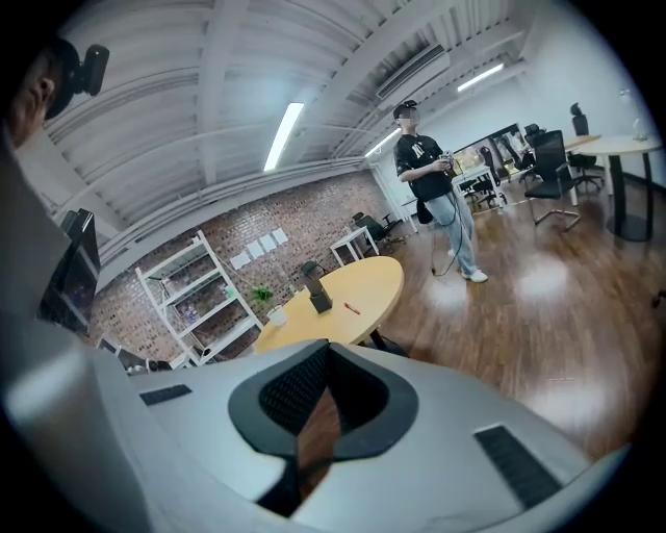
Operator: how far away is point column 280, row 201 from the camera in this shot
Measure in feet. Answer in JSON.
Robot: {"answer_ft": 9.8}
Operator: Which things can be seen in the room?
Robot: Tables, office chairs, shelves, a plant, papers, people, ceiling lights
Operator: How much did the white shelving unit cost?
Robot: Can't tell from the photo
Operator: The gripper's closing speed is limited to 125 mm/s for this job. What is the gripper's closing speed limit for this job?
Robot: The gripper's closing speed is limited to 125 mm/s.
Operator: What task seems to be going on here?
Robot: A robot seems to be being operated near a round table, perhaps to handle the small items on it.
